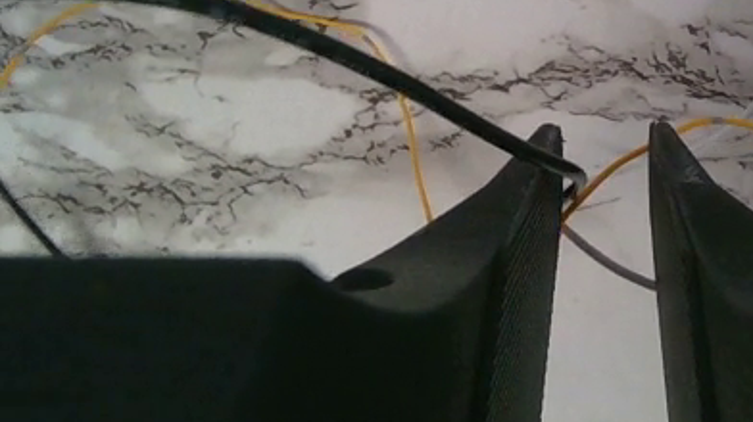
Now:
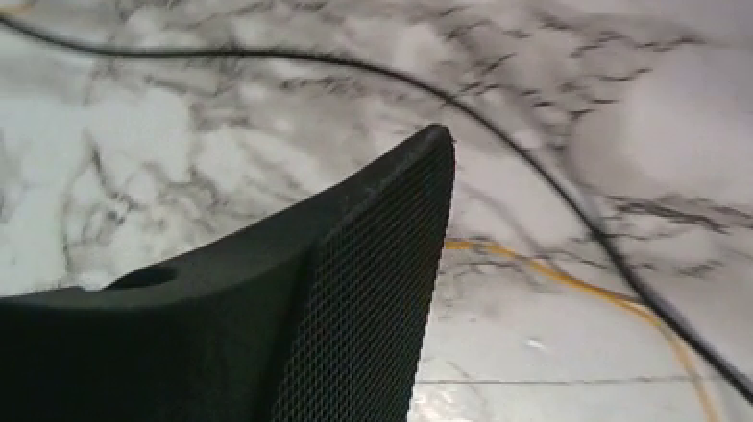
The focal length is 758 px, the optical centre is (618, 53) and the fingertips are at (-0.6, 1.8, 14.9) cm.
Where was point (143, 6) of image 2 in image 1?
out of view
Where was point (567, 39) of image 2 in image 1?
out of view
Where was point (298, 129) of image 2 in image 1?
[71, 100]
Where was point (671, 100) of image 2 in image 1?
out of view
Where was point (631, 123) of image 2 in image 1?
[371, 20]
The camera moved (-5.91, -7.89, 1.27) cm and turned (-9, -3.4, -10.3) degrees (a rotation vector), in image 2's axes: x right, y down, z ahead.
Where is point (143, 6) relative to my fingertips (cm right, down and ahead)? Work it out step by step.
Match in image 1: out of view, so can't triangulate
Depth ~ 25.3 cm
Right of the camera ~ -16.1 cm
Down from the camera ~ -1.6 cm
Offset = (right, down, depth) - fingertips = (-16.1, -1.6, 25.3) - (-0.6, 1.8, 14.9) = (-15.5, -3.4, 10.4) cm
Between the fingers? no
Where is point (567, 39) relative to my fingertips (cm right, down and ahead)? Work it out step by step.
Match in image 1: out of view, so can't triangulate
Depth ~ 22.3 cm
Right of the camera = (x - centre x) * depth / focal length = (567 - 618) * 22.3 / 758 = -1.5 cm
Down from the camera = (y - centre y) * depth / focal length = (39 - 53) * 22.3 / 758 = -0.4 cm
Offset = (right, down, depth) - fingertips = (-1.5, -0.4, 22.3) - (-0.6, 1.8, 14.9) = (-0.9, -2.2, 7.4) cm
Between the fingers? no
